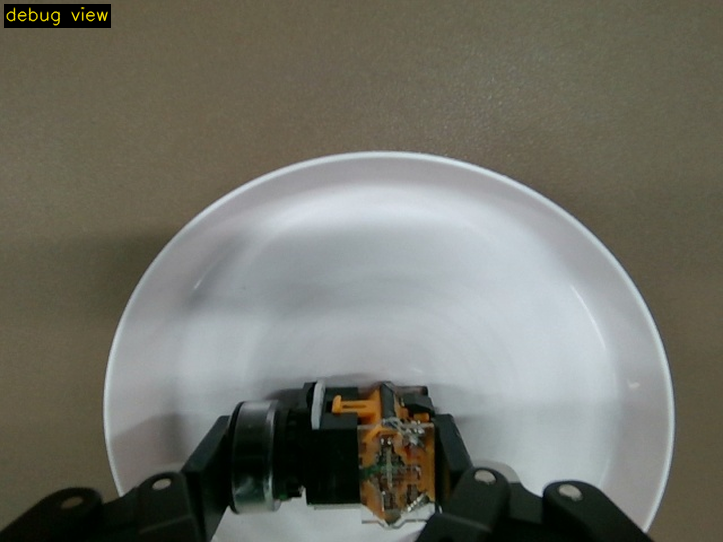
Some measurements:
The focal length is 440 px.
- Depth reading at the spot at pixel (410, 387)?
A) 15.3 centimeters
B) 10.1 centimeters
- A
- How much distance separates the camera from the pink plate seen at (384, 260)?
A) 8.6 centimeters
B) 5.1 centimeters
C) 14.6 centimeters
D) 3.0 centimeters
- C
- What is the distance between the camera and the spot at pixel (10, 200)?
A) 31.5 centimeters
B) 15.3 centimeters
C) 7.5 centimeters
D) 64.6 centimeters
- B
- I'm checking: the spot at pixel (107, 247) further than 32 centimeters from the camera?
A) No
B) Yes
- A
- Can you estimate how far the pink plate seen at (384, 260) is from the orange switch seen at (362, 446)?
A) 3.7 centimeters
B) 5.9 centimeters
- B
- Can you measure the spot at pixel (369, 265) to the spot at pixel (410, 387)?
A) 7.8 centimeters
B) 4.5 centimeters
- B
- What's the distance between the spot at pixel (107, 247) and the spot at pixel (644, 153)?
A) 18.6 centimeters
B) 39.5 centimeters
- A
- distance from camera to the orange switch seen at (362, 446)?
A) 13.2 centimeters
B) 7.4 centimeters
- A
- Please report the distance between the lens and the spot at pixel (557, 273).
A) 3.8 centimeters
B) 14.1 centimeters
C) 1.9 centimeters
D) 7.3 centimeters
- B
